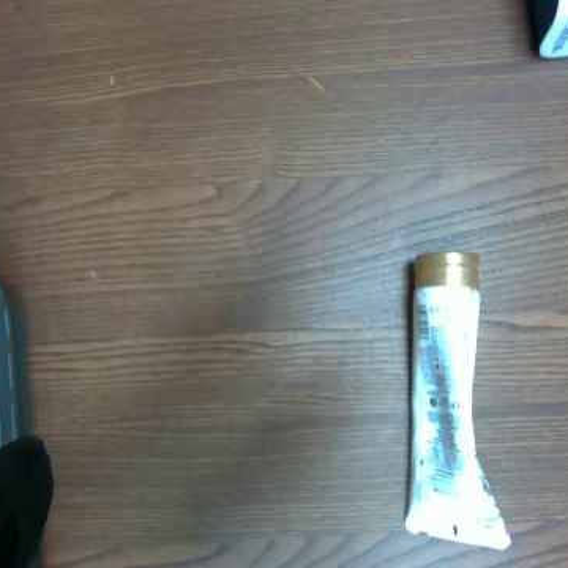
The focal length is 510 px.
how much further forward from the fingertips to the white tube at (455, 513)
The approach-axis offset between the TCP and the white tube at (455, 513) is 7.2in.
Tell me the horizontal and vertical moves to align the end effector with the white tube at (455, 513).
The in-plane displacement between the gripper axis and the white tube at (455, 513) amounts to 3.9in to the right and 9.1in down.
